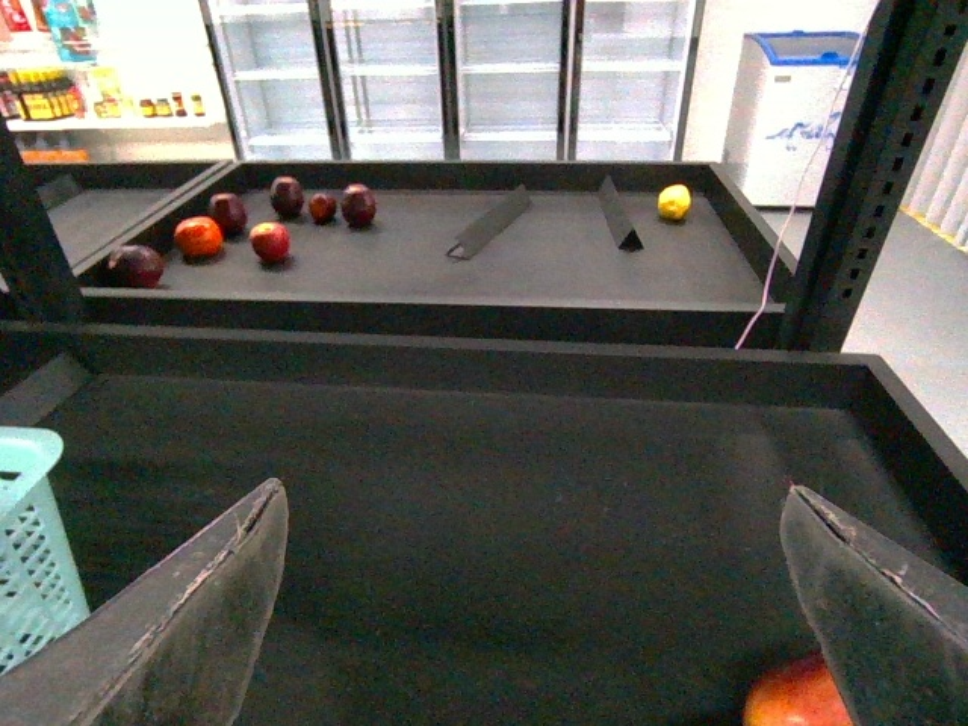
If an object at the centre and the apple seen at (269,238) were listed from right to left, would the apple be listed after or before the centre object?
after

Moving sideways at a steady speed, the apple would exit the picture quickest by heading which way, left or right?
left

